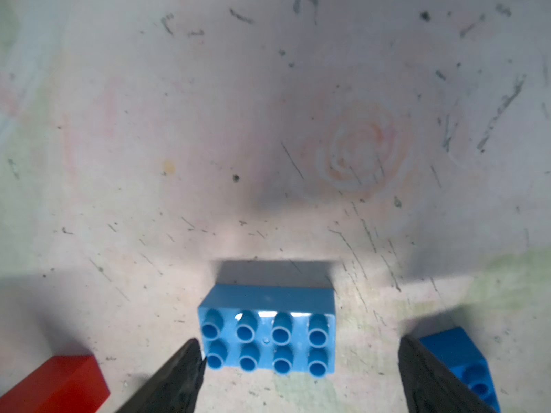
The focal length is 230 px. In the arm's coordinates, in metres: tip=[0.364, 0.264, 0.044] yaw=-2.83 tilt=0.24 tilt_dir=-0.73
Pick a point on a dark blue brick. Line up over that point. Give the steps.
Dark blue brick: pixel (462, 354)
Spot straight below the gripper: (298, 331)
Gap right in the picture ≈ 0.074 m
Gap up in the picture ≈ -0.011 m
Picture right, in the arm's axes = (cos(yaw), sin(yaw)) = (cos(-2.83), sin(-2.83)) = (-0.952, -0.307)
Picture up, in the arm's axes = (-sin(yaw), cos(yaw)) = (0.307, -0.952)
Move = gap right * picture right + gap up * picture up = 0.074 * (-0.952, -0.307) + (-0.011) * (0.307, -0.952) = (-0.074, -0.012) m
Goal = tip + move = (0.364, 0.264) + (-0.074, -0.012) = (0.290, 0.252) m
Length of the move = sqrt((-0.074)^2 + (-0.012)^2) = 0.075 m
Already lined up (within 0.02 m)? 0.075 >= 0.02, so no
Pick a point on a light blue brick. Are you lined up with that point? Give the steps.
Light blue brick: pixel (267, 310)
Spot straight below the gripper: (298, 331)
Gap right in the picture ≈ -0.015 m
Gap up in the picture ≈ 0.007 m
Picture right, in the arm's axes = (cos(yaw), sin(yaw)) = (cos(-2.83), sin(-2.83)) = (-0.952, -0.307)
Picture up, in the arm's axes = (-sin(yaw), cos(yaw)) = (0.307, -0.952)
Move = gap right * picture right + gap up * picture up = -0.015 * (-0.952, -0.307) + 0.007 * (0.307, -0.952) = (0.016, -0.002) m
Goal = tip + move = (0.364, 0.264) + (0.016, -0.002) = (0.380, 0.262) m
Length of the move = sqrt(0.016^2 + (-0.002)^2) = 0.016 m
Lined up (within 0.02 m)? 0.016 < 0.02, so yes
